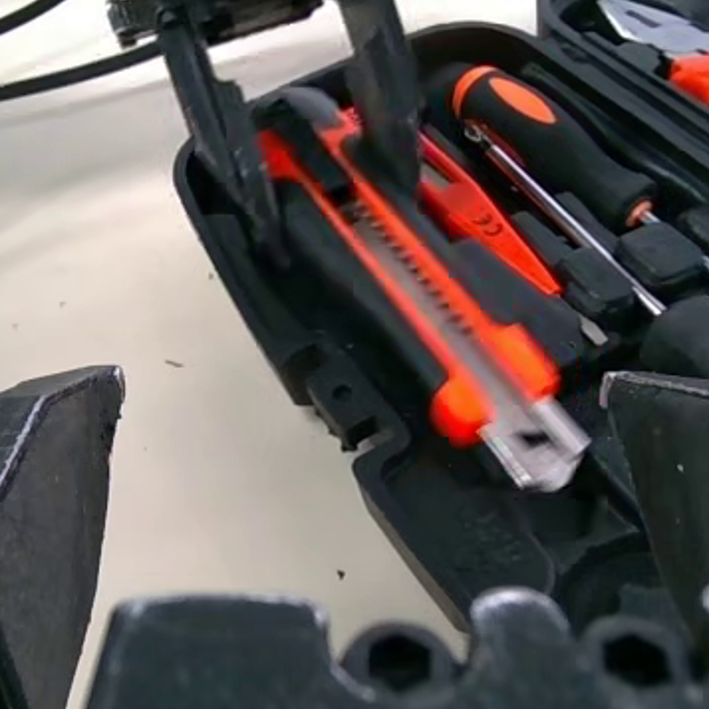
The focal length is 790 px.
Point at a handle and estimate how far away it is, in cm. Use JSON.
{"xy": [517, 116], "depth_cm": 25.8}
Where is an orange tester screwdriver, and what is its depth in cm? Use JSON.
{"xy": [364, 235], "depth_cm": 21.8}
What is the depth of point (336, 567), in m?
0.199
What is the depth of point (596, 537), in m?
0.178
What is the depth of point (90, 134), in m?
0.317
